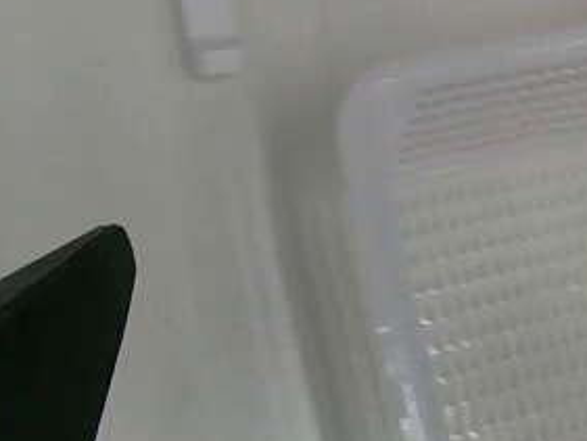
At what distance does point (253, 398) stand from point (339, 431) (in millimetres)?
50

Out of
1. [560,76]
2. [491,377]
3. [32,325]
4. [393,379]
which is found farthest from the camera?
[491,377]

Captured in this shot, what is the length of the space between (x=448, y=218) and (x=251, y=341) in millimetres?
133

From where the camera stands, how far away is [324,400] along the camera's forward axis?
1.485ft

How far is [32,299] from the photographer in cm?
11.1

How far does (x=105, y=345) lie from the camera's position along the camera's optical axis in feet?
0.461

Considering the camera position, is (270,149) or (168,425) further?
(270,149)

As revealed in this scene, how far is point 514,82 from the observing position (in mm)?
415

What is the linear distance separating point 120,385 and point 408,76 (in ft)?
0.716

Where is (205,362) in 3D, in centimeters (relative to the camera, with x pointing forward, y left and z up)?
(45.0, 4.5, -7.4)

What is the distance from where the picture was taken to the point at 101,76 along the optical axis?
1.558ft

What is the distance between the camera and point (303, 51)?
1.616ft

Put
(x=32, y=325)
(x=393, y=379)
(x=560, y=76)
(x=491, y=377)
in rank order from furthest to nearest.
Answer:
(x=491, y=377), (x=560, y=76), (x=393, y=379), (x=32, y=325)

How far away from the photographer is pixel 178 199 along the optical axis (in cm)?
46.6

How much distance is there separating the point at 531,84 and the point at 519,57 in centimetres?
3.1

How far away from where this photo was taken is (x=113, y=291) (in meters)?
0.143

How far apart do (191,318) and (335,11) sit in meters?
0.204

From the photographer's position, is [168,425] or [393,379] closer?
[393,379]

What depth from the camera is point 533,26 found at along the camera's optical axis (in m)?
0.514

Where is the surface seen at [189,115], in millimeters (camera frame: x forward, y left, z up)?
(476, 59, 61)

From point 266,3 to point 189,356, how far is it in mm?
213

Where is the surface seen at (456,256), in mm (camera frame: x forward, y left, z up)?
(474, -96, -20)

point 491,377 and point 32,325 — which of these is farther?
point 491,377
